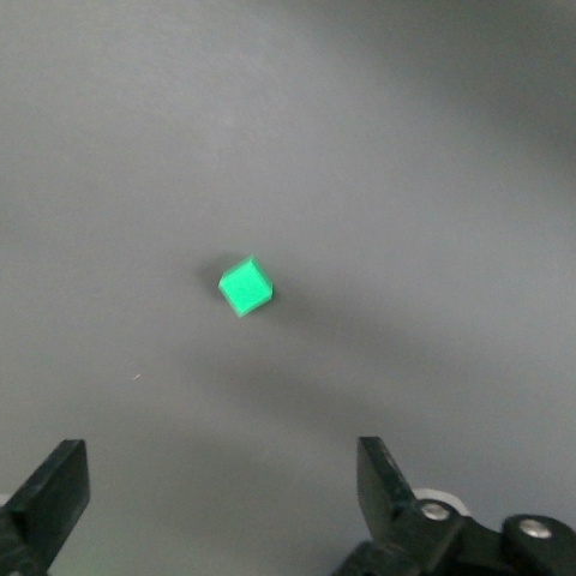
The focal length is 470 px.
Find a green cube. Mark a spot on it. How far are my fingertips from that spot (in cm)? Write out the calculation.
Where the fingertips would meet: pixel (224, 469), depth ≈ 16.4 cm
Green cube: pixel (245, 285), depth ≈ 42.9 cm
Ahead = object depth - fingertip depth = 42.9 - 16.4 = 26.5 cm
Right of the fingertips ≈ 0.3 cm
Down from the fingertips ≈ -7.0 cm
Straight-line distance = √(ahead² + right² + down²) = √(26.5² + 0.3² + (-7.0)²) = 27.4 cm
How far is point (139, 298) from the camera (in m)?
0.452
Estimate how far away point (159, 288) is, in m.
0.449
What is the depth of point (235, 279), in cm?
42.9
